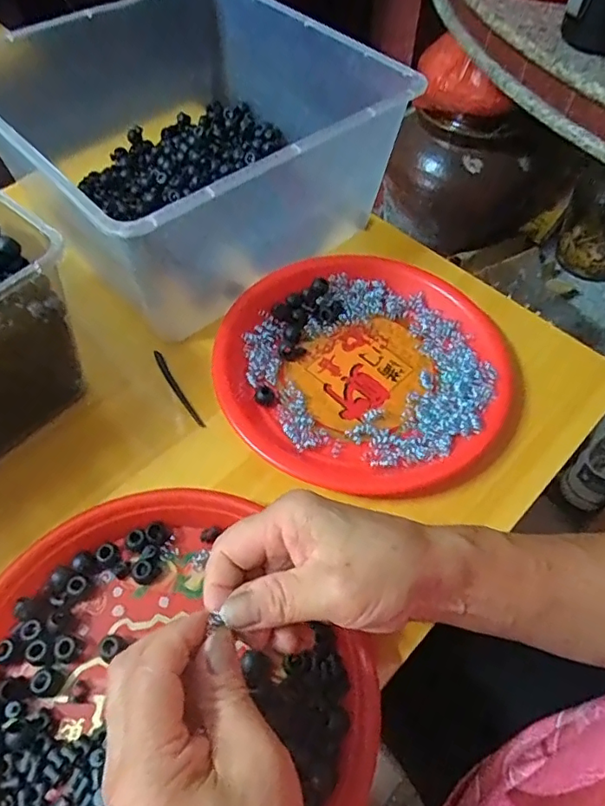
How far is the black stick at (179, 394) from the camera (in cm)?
44.4
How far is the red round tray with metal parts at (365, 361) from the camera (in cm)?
44.3
